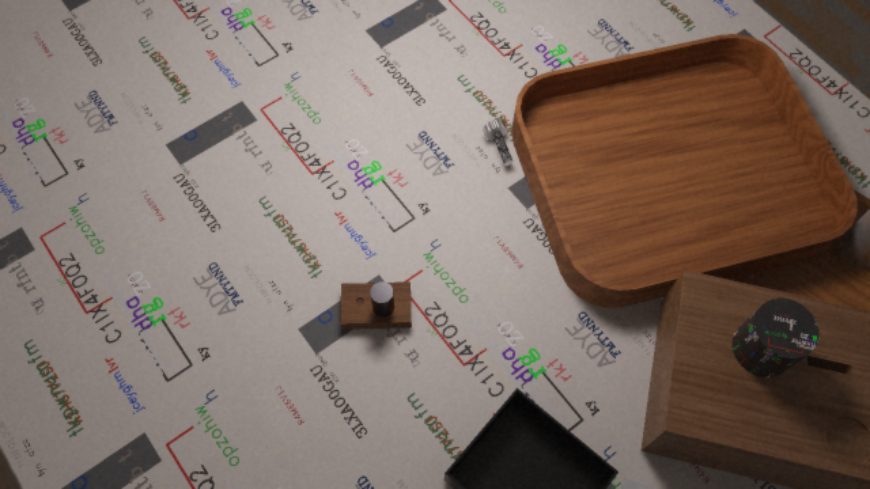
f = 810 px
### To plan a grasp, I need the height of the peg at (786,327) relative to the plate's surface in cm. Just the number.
5.0

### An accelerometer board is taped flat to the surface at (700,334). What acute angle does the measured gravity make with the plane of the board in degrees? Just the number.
90

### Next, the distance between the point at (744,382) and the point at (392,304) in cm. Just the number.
29.9

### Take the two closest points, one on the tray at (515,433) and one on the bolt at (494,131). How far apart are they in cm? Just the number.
23.3

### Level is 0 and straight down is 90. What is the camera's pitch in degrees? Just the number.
65

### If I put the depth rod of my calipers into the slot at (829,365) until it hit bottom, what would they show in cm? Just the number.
1.6

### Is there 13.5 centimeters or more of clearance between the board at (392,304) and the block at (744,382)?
yes

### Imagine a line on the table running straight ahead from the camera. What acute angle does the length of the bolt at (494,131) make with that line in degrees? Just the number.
19

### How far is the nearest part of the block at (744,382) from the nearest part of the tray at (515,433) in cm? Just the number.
3.7

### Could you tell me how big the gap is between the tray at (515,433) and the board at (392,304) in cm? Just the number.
11.1

